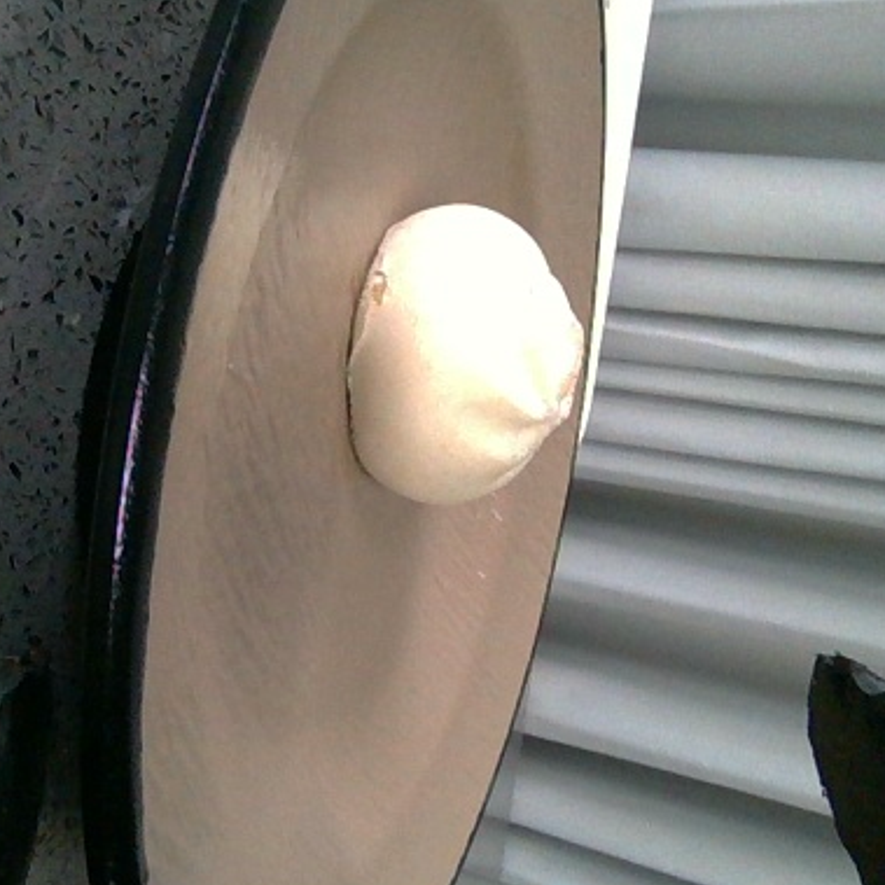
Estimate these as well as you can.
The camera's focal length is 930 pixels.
what's the forward distance to the plate at (314, 638) from the fingertips along the tool axis
A: 7 centimetres B: 4 centimetres C: 2 centimetres D: 15 centimetres
Answer: A
right of the claw: the plate at (314, 638)?
A: No B: Yes
Answer: A
